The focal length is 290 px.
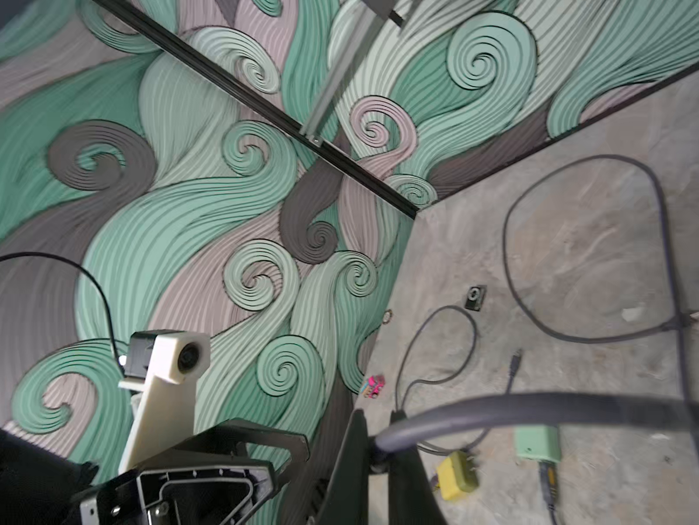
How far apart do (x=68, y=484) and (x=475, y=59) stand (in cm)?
67.1

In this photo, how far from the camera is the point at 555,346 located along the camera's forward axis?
13.93 inches

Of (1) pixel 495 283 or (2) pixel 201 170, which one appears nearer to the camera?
(1) pixel 495 283

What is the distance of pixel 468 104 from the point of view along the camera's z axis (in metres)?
0.559

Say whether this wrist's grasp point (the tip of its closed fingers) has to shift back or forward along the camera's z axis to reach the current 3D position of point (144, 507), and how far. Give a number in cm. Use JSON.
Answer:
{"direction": "forward", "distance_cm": 7.9}

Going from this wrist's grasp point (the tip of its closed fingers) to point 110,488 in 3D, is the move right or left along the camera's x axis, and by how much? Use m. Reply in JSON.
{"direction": "left", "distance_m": 0.142}

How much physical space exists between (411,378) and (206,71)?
2.607 ft

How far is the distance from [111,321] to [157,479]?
22.14 inches

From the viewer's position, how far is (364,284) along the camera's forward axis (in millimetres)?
844

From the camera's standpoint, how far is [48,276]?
0.591 meters

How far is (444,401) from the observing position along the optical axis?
18.87 inches

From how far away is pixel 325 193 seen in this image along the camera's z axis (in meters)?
0.829

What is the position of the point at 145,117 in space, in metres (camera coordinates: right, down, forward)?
(-0.439, -0.293, 0.680)

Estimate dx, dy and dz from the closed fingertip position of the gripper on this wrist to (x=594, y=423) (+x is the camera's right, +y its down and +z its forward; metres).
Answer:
(0.041, -0.019, -0.039)

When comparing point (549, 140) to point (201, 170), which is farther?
point (201, 170)

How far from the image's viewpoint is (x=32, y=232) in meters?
0.589

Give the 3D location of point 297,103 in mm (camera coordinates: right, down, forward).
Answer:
(-123, -362, 730)

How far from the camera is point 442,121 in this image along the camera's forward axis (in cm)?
61.2

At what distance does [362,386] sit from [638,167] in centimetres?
65.5

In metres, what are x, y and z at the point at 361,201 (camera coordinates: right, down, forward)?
(0.039, -0.167, 0.869)

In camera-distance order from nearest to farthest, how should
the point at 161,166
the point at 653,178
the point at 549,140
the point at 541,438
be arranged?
1. the point at 541,438
2. the point at 653,178
3. the point at 549,140
4. the point at 161,166

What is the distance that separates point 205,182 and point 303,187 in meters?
0.231

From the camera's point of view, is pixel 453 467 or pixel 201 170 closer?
pixel 453 467

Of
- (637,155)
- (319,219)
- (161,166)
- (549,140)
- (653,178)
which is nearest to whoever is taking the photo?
(653,178)

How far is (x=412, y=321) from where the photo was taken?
66.2 centimetres

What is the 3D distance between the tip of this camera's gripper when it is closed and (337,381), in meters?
0.729

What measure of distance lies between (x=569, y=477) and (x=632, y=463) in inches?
2.44
